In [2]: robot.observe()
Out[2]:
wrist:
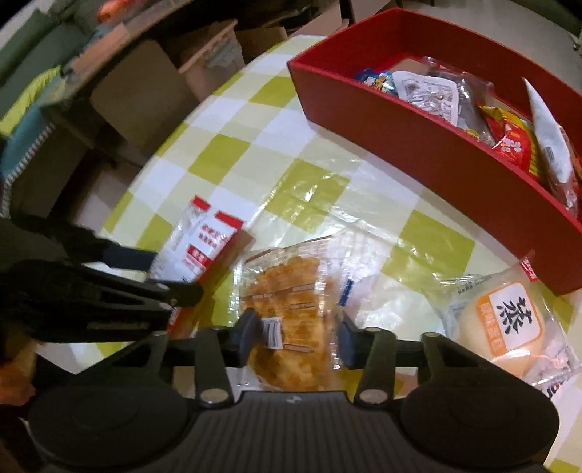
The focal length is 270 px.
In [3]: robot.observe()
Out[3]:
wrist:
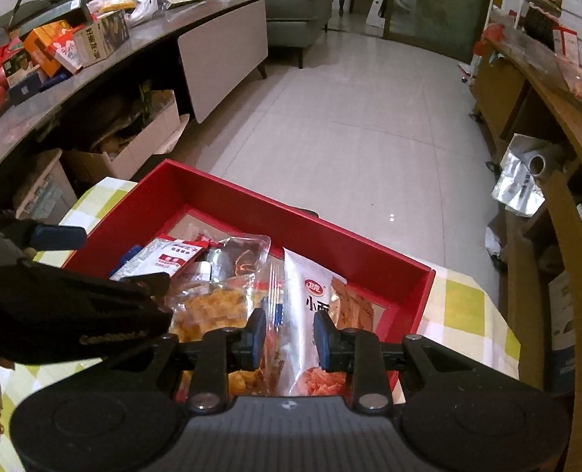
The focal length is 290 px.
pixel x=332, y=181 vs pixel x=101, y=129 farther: Pixel x=332, y=181.
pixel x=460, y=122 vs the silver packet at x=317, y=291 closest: The silver packet at x=317, y=291.
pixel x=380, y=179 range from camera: 737 mm.
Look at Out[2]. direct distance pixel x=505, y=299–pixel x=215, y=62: 485 mm.
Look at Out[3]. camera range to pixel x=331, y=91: 1040 mm.
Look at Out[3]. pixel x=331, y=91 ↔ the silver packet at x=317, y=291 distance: 1043 mm.
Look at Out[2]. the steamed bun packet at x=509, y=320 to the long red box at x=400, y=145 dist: 138 mm.
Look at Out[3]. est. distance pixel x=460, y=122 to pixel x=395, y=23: 1273 mm.
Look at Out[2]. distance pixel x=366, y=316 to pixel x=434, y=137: 125 mm.
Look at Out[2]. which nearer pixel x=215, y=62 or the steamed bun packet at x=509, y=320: The steamed bun packet at x=509, y=320.
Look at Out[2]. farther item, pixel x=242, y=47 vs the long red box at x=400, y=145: Pixel x=242, y=47.
